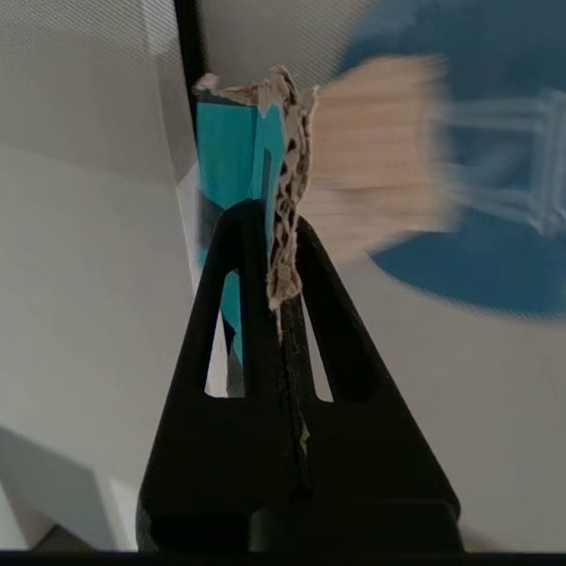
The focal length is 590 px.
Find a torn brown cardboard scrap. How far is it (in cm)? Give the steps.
Pixel: (377, 201)
Opposite edges: (362, 65), (381, 247)
Size in pixels = √((381 − 362)² + (247 − 65)²) = 183 px
Physical size ≈ 5.3 cm
Distance from the camera = focal length × physical size / size in pixels = 590 × 5.3 / 183 = 17.1 cm
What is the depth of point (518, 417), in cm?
17.5
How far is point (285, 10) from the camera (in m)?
0.160
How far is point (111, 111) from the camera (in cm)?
19.8
